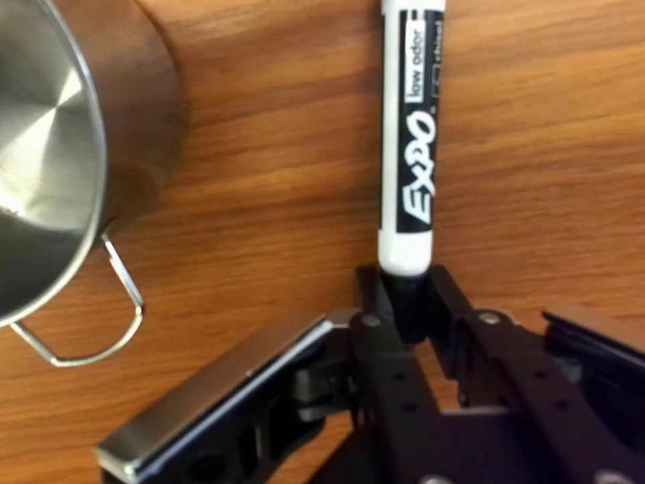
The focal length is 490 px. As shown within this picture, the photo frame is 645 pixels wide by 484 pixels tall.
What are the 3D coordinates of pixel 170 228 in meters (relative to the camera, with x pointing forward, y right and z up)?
(0.184, -0.057, 0.005)

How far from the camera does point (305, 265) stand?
18.6 cm

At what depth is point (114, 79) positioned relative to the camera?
4.64 inches

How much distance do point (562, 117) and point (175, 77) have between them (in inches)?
5.07

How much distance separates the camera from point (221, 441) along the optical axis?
0.09m

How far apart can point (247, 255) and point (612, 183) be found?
0.434 feet

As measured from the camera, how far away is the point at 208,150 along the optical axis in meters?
0.17

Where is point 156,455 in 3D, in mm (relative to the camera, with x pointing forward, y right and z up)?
(82, -28, -35)

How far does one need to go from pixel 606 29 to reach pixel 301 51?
0.10 metres

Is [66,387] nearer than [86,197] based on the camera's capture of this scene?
No

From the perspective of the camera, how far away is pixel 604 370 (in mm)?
110

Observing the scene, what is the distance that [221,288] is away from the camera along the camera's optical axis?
191mm

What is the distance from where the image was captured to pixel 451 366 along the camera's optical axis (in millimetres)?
136

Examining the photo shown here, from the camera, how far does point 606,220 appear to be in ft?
0.58

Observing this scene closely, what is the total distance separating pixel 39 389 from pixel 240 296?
0.10 metres

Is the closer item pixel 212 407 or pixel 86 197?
pixel 212 407

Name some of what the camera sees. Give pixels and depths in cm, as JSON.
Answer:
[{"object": "Expo dry-erase marker", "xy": [410, 142], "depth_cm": 14.6}]

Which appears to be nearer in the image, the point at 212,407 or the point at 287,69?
the point at 212,407
